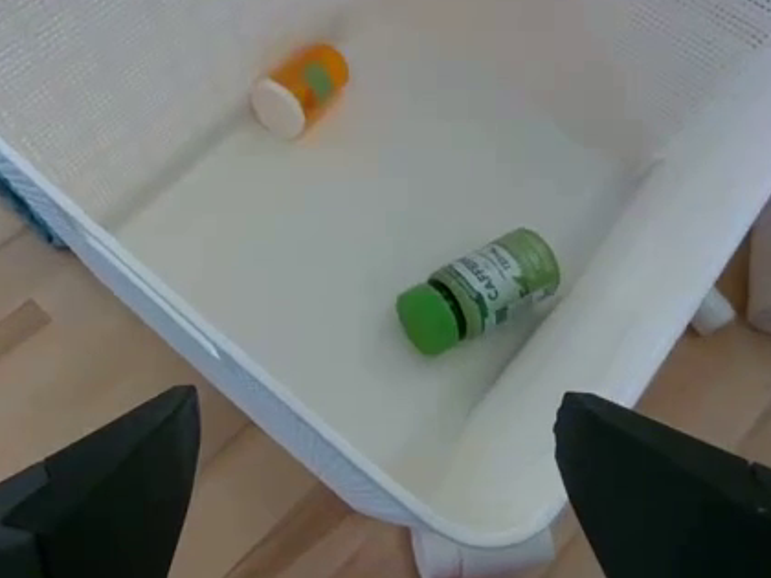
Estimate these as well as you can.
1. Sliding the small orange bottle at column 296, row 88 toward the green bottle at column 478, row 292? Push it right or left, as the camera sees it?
Right.
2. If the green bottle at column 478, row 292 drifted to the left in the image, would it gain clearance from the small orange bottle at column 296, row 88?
No.
